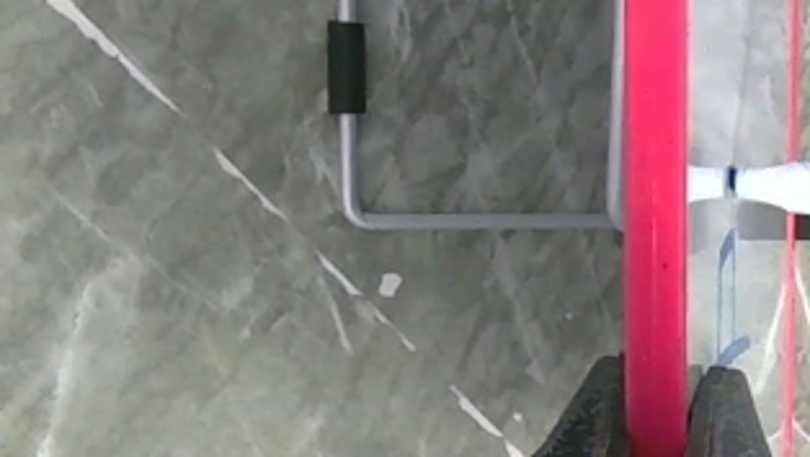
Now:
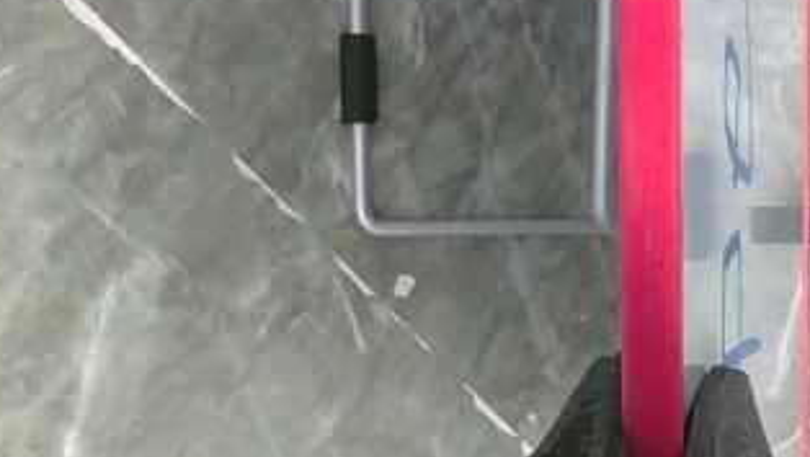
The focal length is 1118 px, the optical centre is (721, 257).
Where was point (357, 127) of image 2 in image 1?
[343, 120]
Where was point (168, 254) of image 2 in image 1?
[148, 253]
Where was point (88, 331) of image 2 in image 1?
[64, 334]
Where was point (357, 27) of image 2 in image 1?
[345, 15]
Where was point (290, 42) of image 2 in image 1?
[274, 34]
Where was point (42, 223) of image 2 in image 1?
[15, 221]
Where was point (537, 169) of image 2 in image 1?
[524, 164]
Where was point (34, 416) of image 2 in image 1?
[7, 424]
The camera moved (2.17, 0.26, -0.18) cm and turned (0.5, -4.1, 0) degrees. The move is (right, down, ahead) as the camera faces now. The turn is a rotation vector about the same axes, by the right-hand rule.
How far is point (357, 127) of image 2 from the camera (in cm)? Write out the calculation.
In image 1: (343, 120)
Lens distortion: small
With the camera's turn undone = (343, 120) rotated by (-0.5, 4.1, 0) degrees = (431, 133)
Parallax in x = 431 − 357 = 74 px
Pixels from centre = 431 − 721 = -290 px
Depth = (focal length × move right − pixels from centre × move ahead) / parallax = (1118 × 2.17 − (-290) × (-0.18)) / 74 = (2426.06 − 52.2) / 74 = 2373.86 / 74 = 32.1 cm
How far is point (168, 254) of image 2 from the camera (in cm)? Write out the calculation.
In image 1: (148, 253)
Lens distortion: small
With the camera's turn undone = (148, 253) rotated by (-0.5, 4.1, 0) degrees = (246, 263)
Parallax in x = 246 − 168 = 78 px
Pixels from centre = 246 − 721 = -475 px
Depth = (focal length × move right − pixels from centre × move ahead) / parallax = (1118 × 2.17 − (-475) × (-0.18)) / 78 = (2426.06 − 85.5) / 78 = 2340.56 / 78 = 30.0 cm
